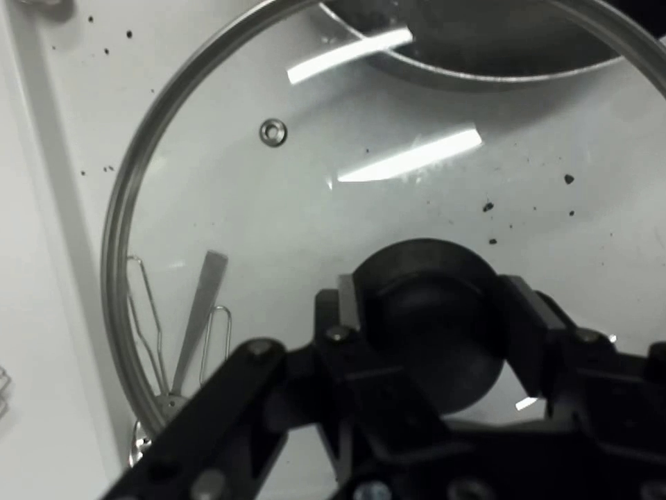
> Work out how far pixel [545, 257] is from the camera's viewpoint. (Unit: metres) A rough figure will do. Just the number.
0.34
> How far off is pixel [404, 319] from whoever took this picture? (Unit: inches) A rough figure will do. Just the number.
6
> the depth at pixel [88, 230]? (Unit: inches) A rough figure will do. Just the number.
14
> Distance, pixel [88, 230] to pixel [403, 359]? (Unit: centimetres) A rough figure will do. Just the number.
29
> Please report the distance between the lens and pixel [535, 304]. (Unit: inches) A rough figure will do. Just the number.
6
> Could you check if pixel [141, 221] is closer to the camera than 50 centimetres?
yes
